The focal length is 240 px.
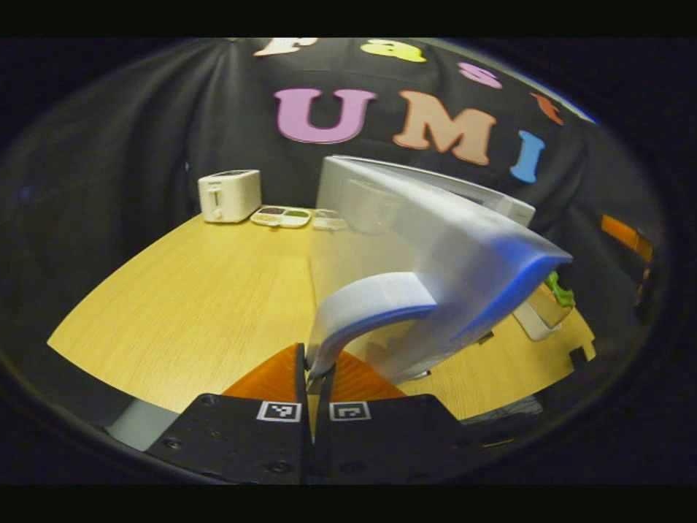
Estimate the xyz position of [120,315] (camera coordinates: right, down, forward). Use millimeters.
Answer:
(-331, 92, 211)

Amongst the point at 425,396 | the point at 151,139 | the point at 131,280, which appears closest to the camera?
the point at 425,396

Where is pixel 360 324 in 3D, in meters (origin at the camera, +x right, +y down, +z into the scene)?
(0.005, 0.027, 0.086)

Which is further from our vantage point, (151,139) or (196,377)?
(151,139)

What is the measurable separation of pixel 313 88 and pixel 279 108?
12.4 centimetres

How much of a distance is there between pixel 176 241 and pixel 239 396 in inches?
20.75

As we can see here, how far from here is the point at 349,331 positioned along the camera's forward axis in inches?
3.42

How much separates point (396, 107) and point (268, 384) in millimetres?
755

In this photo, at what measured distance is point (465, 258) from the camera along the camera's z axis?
0.261 ft

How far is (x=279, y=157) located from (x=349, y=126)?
24.4 centimetres

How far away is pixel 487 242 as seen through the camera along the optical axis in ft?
0.235

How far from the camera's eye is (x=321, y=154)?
63.8 centimetres

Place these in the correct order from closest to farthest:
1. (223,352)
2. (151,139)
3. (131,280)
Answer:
(223,352), (131,280), (151,139)

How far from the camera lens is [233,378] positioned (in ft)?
0.662

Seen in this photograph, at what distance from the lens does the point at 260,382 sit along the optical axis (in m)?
0.089

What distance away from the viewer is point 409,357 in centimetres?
10.6

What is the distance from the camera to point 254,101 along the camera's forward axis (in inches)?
19.97

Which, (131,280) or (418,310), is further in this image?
(131,280)

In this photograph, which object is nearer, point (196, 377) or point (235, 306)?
point (196, 377)

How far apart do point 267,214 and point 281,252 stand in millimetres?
243

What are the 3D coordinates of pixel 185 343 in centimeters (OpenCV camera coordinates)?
(-19.7, 11.7, 22.0)

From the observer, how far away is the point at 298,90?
19.62 inches

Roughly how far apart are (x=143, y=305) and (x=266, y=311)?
0.661ft
